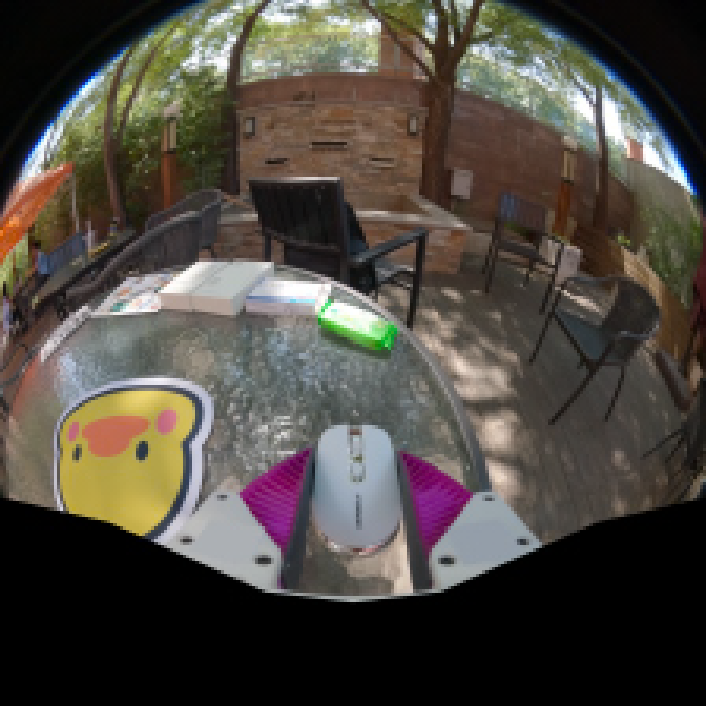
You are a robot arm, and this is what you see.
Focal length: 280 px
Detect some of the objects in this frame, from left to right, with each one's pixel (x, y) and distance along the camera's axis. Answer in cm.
1. black patio chair: [171, 244]; 65.9 cm
2. white box: [178, 297]; 33.6 cm
3. black patio chair: [203, 200]; 173.4 cm
4. white box: [225, 294]; 33.0 cm
5. white box: [275, 297]; 34.3 cm
6. black patio chair: [313, 222]; 77.5 cm
7. green plastic package: [351, 323]; 30.5 cm
8. white box: [461, 181]; 326.5 cm
9. black patio chair: [521, 225]; 193.8 cm
10. white box: [568, 266]; 234.3 cm

